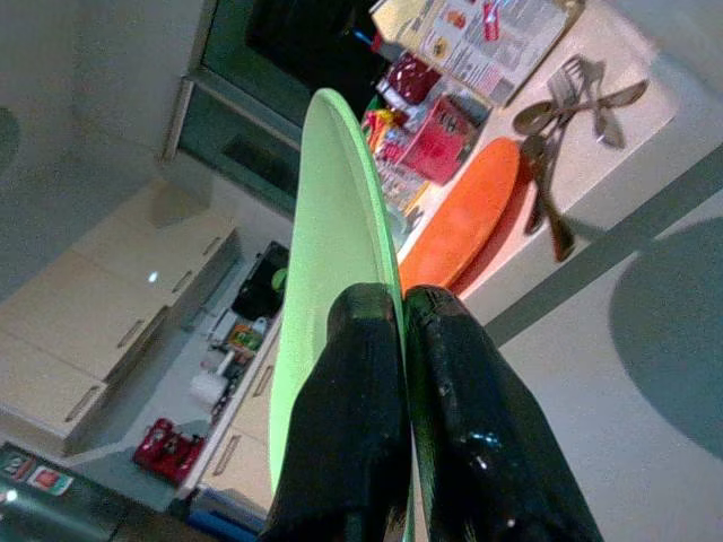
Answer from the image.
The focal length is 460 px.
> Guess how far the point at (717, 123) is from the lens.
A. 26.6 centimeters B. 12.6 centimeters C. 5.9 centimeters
A. 26.6 centimeters
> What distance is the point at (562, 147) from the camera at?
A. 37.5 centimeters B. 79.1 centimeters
A. 37.5 centimeters
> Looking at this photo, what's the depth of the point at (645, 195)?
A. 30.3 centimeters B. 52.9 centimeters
A. 30.3 centimeters
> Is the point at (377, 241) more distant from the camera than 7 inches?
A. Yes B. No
B. No
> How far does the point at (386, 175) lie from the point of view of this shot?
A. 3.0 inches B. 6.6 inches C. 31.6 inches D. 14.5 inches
C. 31.6 inches
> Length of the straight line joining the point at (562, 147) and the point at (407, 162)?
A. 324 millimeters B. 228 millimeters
A. 324 millimeters
